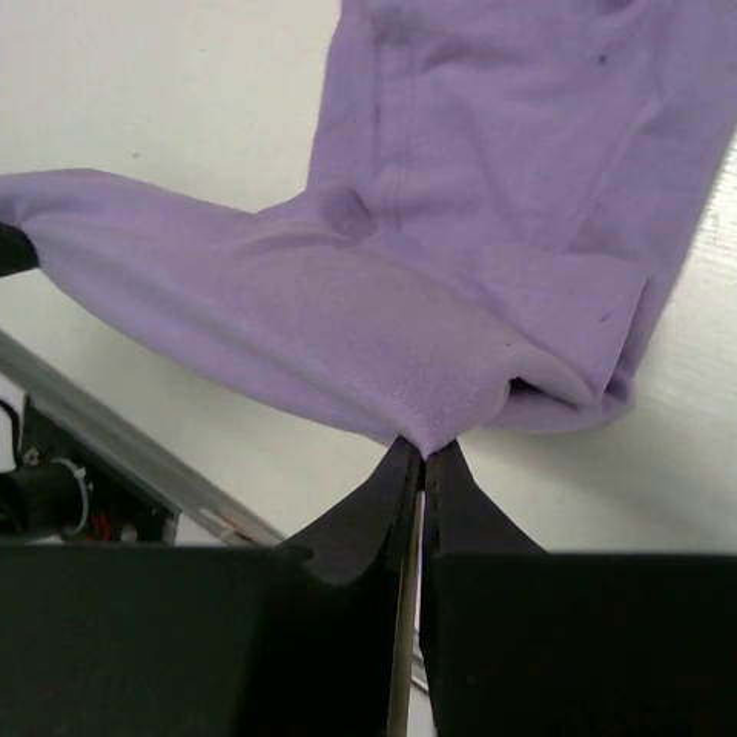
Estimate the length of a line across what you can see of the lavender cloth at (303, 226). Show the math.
Actual span ~ 28.5 cm
Edge pixels: (20, 226), (693, 226)
Span in pixels = 693 - 20 = 673 px
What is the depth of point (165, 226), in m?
0.213
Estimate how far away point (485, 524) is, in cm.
8.7
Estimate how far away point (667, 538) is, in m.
0.293
